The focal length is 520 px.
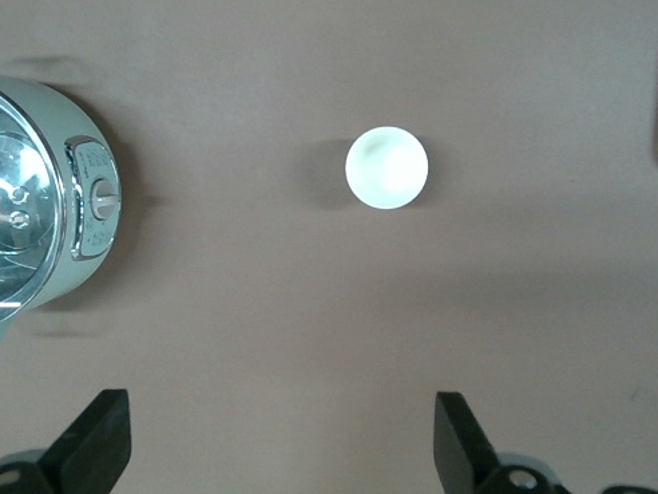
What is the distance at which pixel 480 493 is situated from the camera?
0.358ft

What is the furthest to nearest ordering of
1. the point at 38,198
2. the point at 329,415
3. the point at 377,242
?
the point at 329,415 > the point at 377,242 > the point at 38,198

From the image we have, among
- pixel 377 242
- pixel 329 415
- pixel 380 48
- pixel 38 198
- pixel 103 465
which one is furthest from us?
pixel 329 415

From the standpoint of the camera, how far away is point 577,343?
601 mm

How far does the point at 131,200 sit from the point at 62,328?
184mm

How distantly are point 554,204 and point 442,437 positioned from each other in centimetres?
48.8

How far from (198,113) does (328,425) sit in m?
0.395

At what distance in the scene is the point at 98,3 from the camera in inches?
21.51

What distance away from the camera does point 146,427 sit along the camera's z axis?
642mm

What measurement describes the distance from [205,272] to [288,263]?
98 mm

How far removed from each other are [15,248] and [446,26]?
1.622 feet

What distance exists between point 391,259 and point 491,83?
8.58 inches

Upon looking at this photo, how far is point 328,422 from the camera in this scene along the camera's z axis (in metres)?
0.631

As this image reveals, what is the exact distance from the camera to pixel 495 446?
0.629 meters

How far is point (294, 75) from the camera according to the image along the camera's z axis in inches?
21.83

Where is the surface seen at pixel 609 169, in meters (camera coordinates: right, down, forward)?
(0.303, -0.084, 0.562)

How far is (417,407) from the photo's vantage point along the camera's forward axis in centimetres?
62.3

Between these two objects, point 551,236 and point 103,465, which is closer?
point 103,465

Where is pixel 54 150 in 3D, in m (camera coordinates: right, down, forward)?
(-0.247, -0.086, 0.453)

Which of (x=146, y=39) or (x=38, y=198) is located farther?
(x=146, y=39)

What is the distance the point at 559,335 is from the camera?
600 millimetres

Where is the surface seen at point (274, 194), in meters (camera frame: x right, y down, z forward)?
(-0.061, -0.059, 0.581)

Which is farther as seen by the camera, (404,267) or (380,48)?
(404,267)
